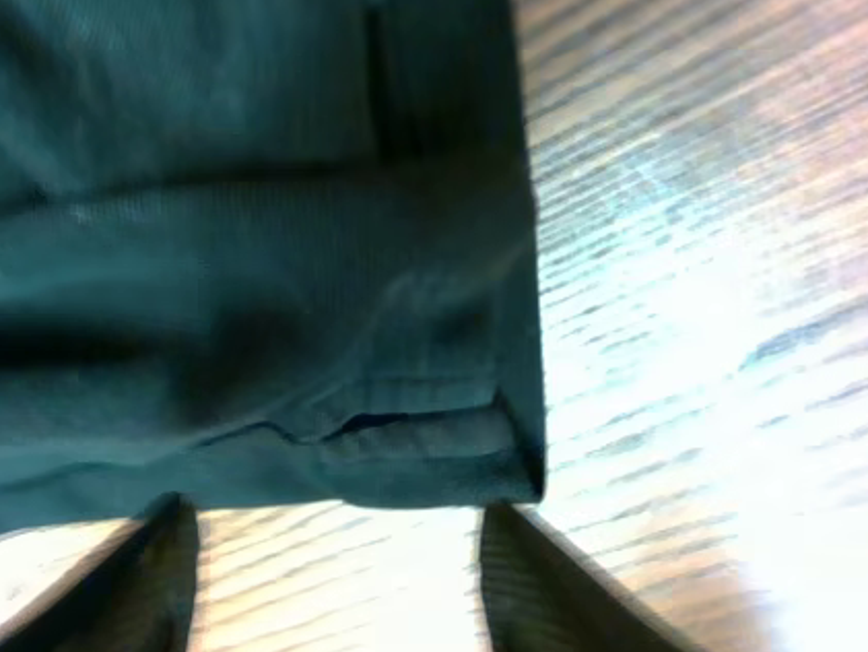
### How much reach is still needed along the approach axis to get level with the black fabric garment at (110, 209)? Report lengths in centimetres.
4.9 centimetres.

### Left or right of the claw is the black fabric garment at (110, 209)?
Left.

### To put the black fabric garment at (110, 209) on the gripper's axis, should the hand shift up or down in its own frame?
Up.

